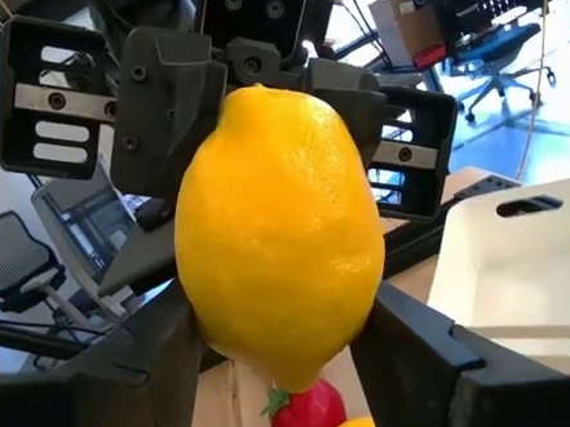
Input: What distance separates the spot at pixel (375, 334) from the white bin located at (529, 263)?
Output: ~0.43 metres
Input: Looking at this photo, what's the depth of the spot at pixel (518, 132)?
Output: ~2.73 metres
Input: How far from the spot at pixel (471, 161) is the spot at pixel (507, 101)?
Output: ~0.89 metres
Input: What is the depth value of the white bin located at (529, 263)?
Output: ~0.45 metres
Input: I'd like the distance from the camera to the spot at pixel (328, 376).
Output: ~0.45 metres
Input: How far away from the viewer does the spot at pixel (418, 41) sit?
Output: ~2.09 metres
